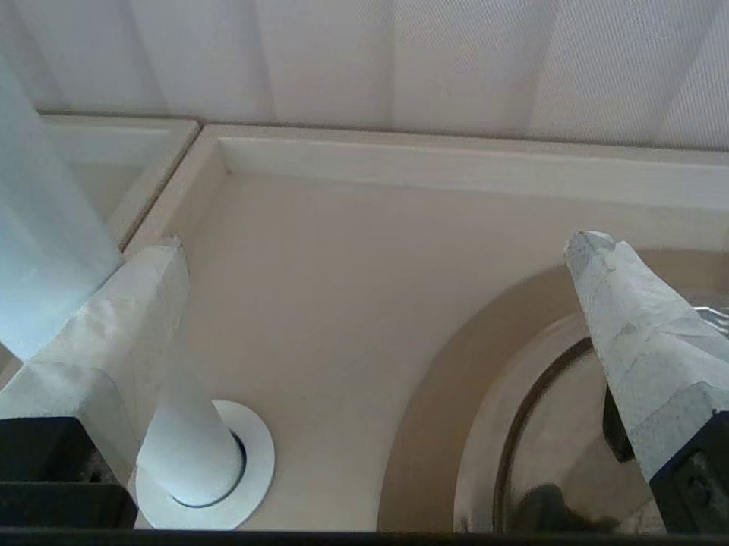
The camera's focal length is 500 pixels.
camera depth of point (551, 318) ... 259 millimetres
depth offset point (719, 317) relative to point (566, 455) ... 39 millimetres
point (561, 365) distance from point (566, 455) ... 44 millimetres
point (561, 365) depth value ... 242 millimetres
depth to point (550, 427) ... 222 millimetres
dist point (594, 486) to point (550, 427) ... 28 millimetres
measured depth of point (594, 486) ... 207 millimetres
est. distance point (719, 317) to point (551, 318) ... 81 millimetres
